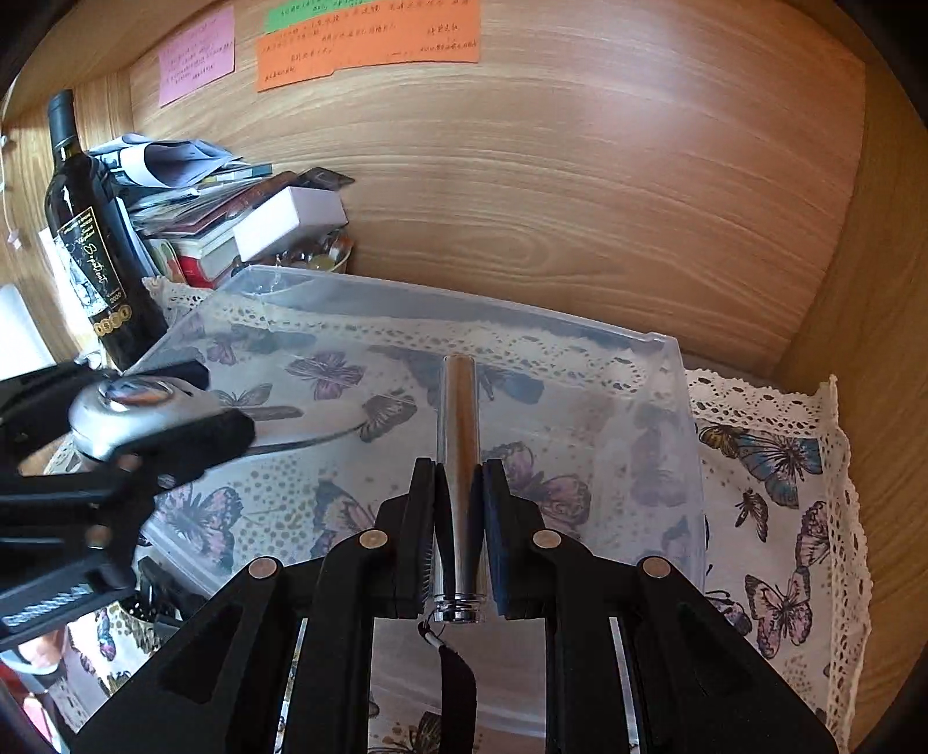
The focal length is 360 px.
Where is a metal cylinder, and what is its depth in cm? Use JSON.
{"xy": [459, 577], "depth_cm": 9.3}
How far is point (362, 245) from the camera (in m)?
0.303
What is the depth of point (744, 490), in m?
0.162
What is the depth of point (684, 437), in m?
0.108
